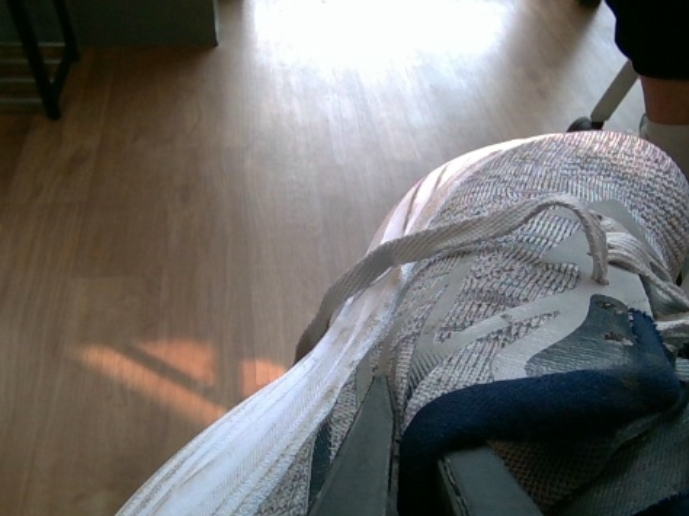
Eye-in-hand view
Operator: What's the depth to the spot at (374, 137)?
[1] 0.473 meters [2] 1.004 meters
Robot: 2
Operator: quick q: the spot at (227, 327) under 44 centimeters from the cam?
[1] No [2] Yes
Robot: 1
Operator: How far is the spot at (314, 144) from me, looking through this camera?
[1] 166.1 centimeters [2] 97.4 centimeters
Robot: 2
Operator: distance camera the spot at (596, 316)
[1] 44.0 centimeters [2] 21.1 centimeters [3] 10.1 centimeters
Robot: 3
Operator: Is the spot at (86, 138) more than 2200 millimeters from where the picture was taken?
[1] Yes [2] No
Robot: 2
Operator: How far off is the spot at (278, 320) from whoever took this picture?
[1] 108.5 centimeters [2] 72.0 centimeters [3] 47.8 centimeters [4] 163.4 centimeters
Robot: 2
